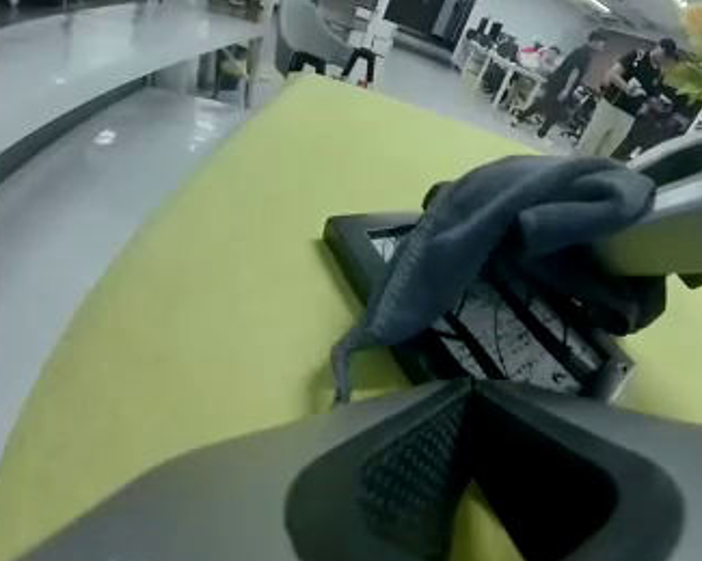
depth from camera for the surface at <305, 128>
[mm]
Roughly 282 millimetres
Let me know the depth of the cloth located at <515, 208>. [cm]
Roughly 10.7 centimetres
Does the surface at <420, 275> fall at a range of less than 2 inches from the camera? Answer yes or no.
No
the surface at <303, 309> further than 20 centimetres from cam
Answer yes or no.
No
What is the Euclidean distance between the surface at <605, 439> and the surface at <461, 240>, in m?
Roughly 0.081 metres
